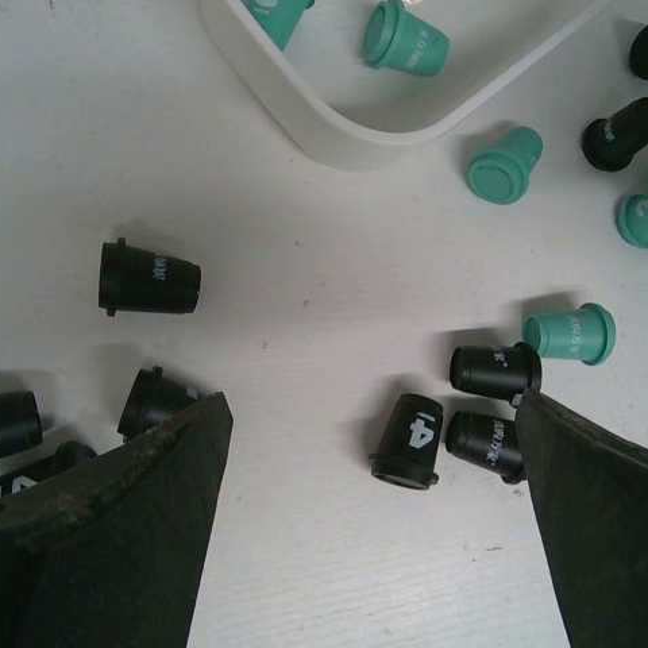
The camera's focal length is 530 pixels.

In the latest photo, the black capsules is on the left.
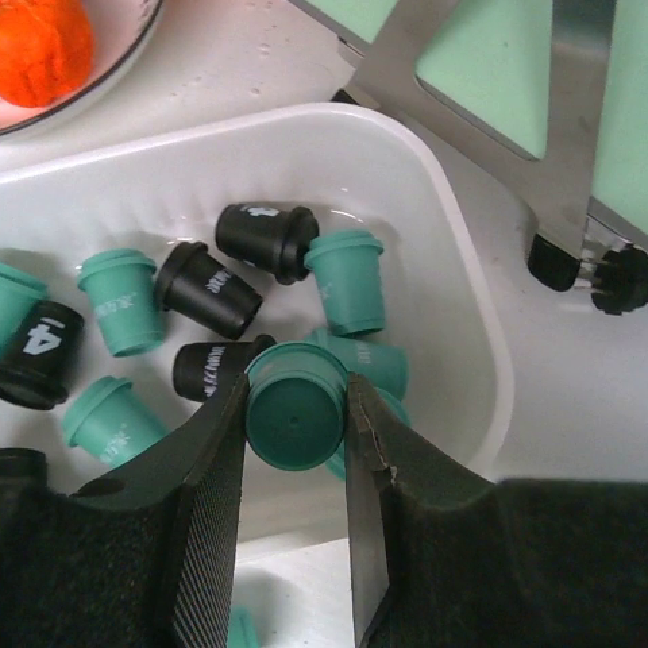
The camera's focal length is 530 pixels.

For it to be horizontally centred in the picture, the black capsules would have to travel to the right.
